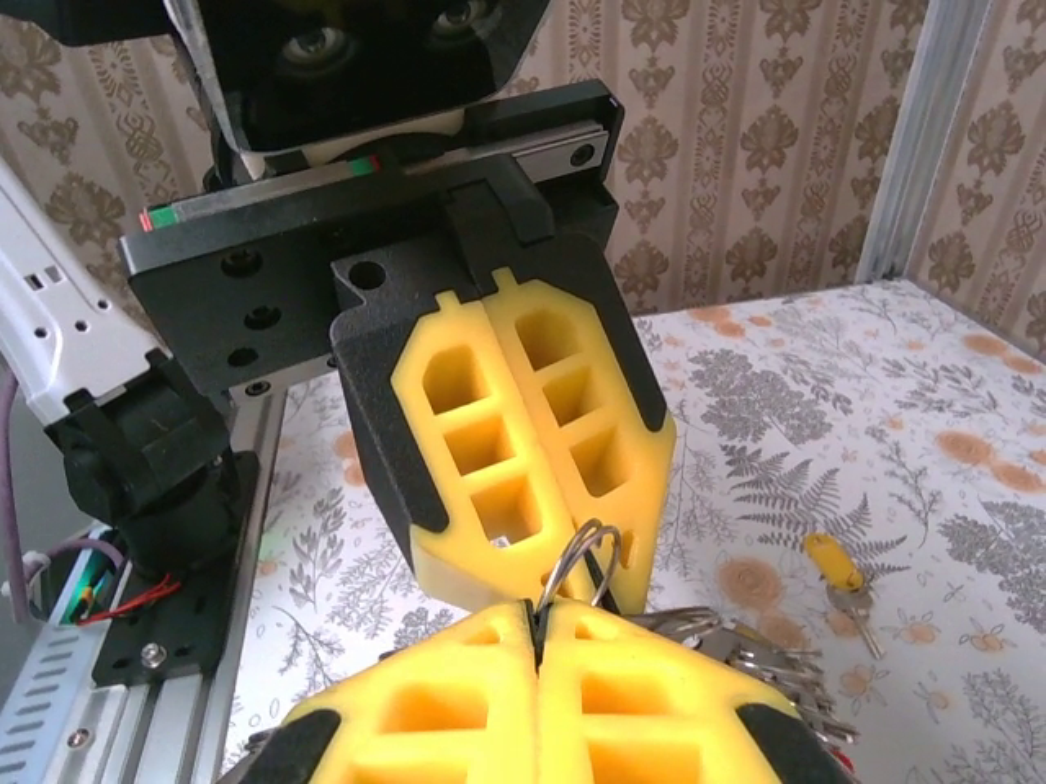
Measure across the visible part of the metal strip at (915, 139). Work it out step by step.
Real span ≈ 5.8 cm
Opposite edges: (894, 133), (946, 149)
Span in the image = √((946 - 894)² + (149 - 133)²) = 54 px
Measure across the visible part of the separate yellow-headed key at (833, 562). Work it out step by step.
Real span ≈ 4.5 cm
Opposite edges: (814, 535), (854, 590)
Span in the image = √((854 - 814)² + (590 - 535)²) = 68 px
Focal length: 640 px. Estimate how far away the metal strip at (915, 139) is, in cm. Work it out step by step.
Depth = focal length × real span / span in the image = 640 × 5.8 / 54 = 68.7 cm
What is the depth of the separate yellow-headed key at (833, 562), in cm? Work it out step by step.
Depth = focal length × real span / span in the image = 640 × 4.5 / 68 = 42.4 cm
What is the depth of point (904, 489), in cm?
47.0
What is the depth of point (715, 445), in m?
0.521
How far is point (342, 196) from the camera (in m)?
0.117
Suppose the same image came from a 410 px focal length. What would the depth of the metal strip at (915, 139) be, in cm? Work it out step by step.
Depth = focal length × real span / span in the image = 410 × 5.8 / 54 = 44.0 cm
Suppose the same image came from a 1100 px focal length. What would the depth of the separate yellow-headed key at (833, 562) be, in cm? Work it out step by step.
Depth = focal length × real span / span in the image = 1100 × 4.5 / 68 = 72.8 cm
